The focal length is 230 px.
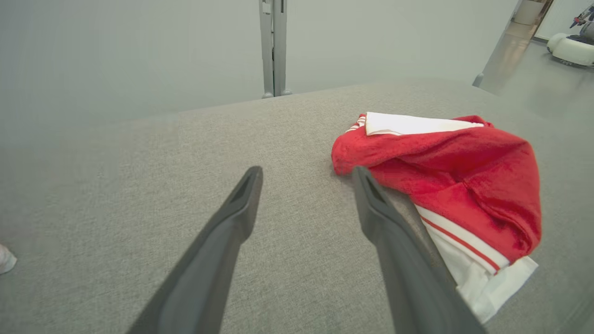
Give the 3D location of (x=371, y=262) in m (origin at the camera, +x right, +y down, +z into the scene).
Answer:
(0.068, 0.093, 0.203)

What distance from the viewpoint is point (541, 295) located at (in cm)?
19.7

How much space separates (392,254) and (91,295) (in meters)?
0.232

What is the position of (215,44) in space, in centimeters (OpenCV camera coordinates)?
(-21.6, -30.9, 60.2)

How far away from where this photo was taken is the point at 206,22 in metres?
0.563

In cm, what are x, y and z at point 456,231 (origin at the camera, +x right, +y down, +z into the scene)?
(13.9, 6.3, 19.3)

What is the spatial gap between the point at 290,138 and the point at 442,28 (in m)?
0.884

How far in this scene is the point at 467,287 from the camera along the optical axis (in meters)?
0.172

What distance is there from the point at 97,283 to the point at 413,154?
1.001 ft

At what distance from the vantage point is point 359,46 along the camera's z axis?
0.770 metres

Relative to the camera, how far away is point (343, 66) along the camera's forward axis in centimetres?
79.3

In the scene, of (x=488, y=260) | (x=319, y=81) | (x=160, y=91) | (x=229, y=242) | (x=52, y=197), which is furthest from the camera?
(x=319, y=81)

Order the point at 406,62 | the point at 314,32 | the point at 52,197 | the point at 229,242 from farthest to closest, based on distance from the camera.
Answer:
the point at 406,62 → the point at 314,32 → the point at 52,197 → the point at 229,242

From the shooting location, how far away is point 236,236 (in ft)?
0.251

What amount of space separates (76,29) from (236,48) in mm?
354

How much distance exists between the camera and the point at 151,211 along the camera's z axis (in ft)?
0.750

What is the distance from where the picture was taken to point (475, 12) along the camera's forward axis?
2.736ft

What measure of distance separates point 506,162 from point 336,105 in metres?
0.272

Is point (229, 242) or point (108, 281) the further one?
point (108, 281)

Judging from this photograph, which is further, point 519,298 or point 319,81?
point 319,81

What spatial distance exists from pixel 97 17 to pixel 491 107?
86.1 cm

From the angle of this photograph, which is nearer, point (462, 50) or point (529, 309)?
point (529, 309)

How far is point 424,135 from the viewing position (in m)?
0.226
